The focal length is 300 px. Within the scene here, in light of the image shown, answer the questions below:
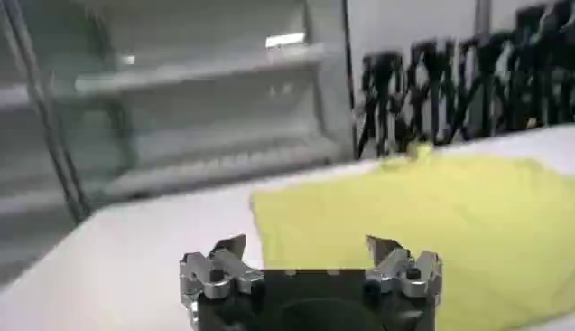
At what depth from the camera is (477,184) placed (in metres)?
0.411

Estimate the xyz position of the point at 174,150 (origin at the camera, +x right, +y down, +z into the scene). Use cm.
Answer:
(-40.7, -5.3, 107.5)

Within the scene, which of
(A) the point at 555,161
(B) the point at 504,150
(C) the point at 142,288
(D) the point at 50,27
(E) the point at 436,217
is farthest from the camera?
(D) the point at 50,27

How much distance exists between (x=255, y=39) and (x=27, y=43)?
64.9 centimetres

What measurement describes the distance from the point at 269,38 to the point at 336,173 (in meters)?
0.683

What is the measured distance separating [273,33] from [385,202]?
81.3 cm

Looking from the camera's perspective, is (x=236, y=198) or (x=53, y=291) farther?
(x=236, y=198)

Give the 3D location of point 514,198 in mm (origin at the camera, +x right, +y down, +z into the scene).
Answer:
(282, 41, 365)

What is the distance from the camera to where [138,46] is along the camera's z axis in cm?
100.8

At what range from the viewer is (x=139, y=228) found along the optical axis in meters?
0.428

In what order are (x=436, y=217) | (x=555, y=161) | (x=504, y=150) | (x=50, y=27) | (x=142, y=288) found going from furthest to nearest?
1. (x=50, y=27)
2. (x=504, y=150)
3. (x=555, y=161)
4. (x=436, y=217)
5. (x=142, y=288)

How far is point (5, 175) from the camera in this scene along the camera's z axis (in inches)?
38.92

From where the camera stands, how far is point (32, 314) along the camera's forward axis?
0.291 meters

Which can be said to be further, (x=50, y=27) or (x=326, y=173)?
(x=50, y=27)

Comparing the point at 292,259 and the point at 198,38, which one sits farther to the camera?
the point at 198,38

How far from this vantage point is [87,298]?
30.0 centimetres

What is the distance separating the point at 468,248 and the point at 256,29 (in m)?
0.942

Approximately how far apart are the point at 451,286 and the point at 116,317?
0.299 meters

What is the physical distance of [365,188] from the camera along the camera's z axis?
1.479ft

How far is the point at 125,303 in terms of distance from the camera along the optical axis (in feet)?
0.941

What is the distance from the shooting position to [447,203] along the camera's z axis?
0.376m

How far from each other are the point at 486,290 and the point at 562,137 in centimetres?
48.0

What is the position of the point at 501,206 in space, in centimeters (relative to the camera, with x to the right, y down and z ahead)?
(25.6, 4.9, 35.2)
